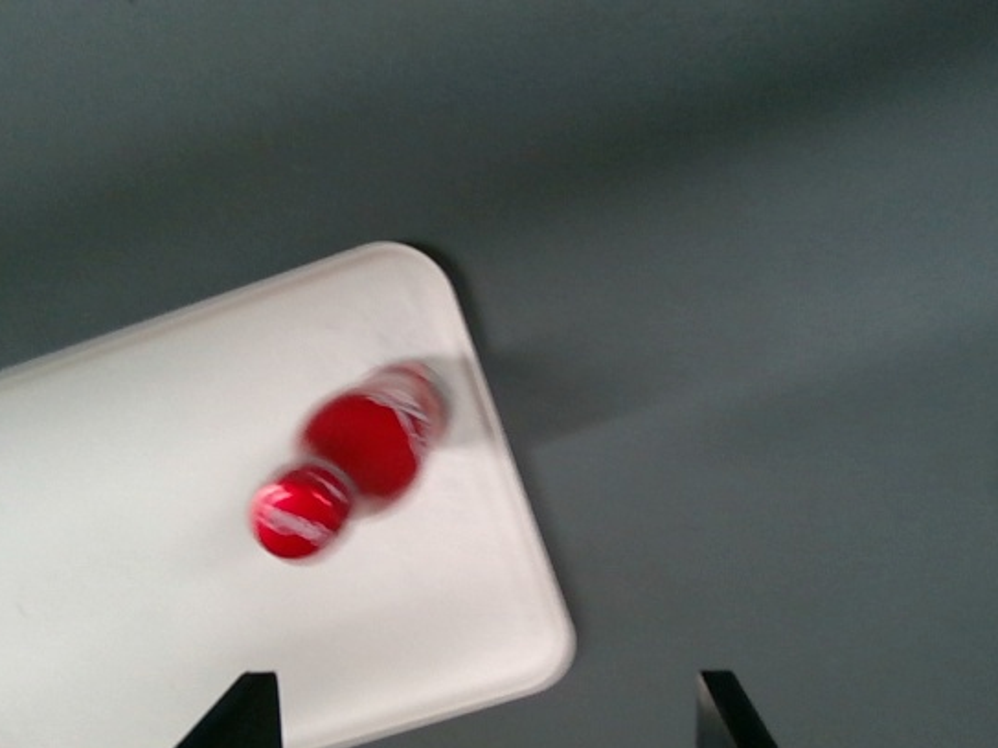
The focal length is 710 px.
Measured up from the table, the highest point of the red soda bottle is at 17 cm.
